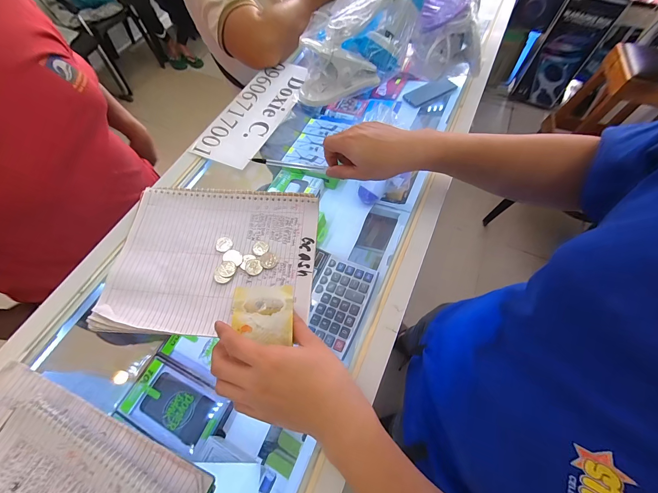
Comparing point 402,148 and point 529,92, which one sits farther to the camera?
point 529,92

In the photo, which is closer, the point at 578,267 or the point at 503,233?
the point at 578,267

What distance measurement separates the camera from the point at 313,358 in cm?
28.5

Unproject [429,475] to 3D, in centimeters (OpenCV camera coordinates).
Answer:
(13.3, 30.4, 39.5)

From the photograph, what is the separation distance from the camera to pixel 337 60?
48.5cm

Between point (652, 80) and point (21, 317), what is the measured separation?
2.295m

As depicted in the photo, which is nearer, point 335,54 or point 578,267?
point 578,267

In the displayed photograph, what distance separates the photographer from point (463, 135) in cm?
38.3

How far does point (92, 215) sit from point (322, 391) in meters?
0.580

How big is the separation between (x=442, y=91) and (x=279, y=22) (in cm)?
55.5

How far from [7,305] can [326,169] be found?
758mm

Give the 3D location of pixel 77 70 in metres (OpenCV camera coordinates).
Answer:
(-0.475, -0.332, 0.563)

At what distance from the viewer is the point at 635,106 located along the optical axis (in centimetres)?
139.3

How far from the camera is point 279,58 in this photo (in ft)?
1.931

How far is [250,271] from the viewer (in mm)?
376

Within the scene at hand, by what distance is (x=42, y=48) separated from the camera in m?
0.515

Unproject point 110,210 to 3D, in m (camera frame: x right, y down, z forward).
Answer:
(-0.439, -0.072, 0.598)

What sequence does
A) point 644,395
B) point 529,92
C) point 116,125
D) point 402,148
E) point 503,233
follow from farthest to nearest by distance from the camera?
1. point 529,92
2. point 503,233
3. point 116,125
4. point 402,148
5. point 644,395

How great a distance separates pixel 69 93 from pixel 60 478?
0.591 meters

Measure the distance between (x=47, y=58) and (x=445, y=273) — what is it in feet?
5.513

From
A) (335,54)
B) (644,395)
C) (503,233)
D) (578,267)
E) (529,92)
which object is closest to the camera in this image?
(644,395)

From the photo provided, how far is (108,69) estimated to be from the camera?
6.803 ft

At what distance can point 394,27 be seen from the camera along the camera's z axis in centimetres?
51.8
